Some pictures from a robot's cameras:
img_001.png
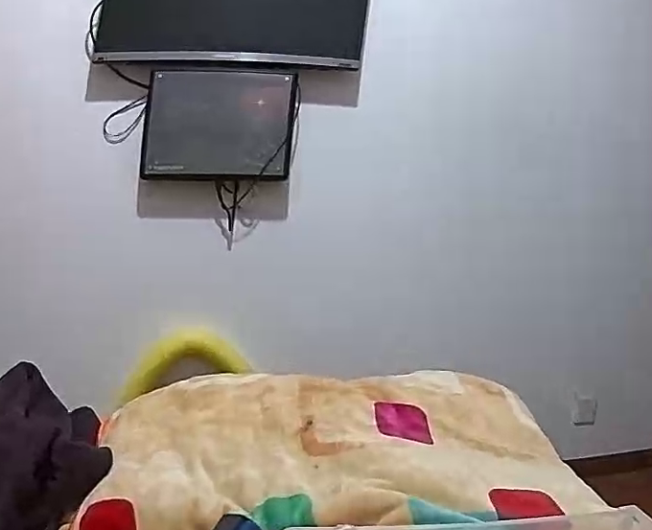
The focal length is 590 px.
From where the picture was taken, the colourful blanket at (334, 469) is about 0.71 meters away.
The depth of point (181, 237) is 1.56 meters.
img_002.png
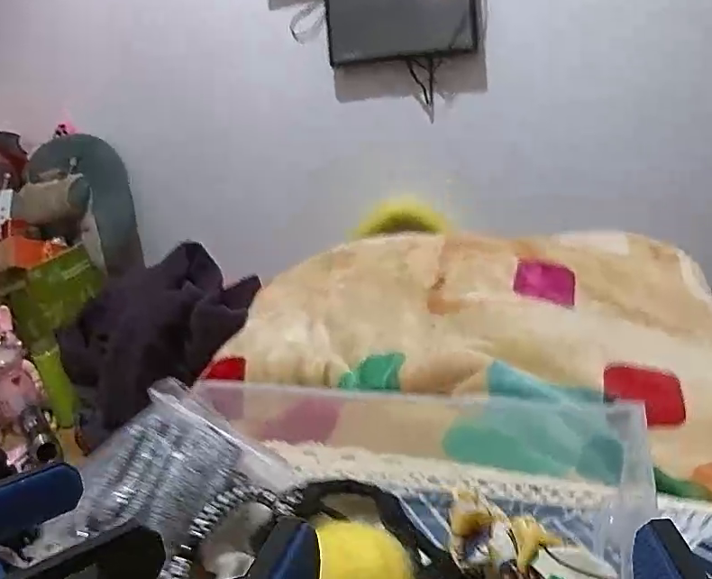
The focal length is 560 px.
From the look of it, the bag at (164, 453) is 0.21 meters from the camera.
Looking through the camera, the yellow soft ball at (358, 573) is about 0.17 meters away.
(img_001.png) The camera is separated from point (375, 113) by 1.62 meters.
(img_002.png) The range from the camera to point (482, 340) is 0.61 meters.
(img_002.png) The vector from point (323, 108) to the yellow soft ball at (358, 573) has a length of 1.51 meters.
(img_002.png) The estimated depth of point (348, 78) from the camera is 1.49 meters.
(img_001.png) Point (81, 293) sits 1.53 meters from the camera.
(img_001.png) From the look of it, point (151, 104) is 1.45 meters from the camera.
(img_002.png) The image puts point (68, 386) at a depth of 0.99 meters.
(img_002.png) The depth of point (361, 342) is 0.70 meters.
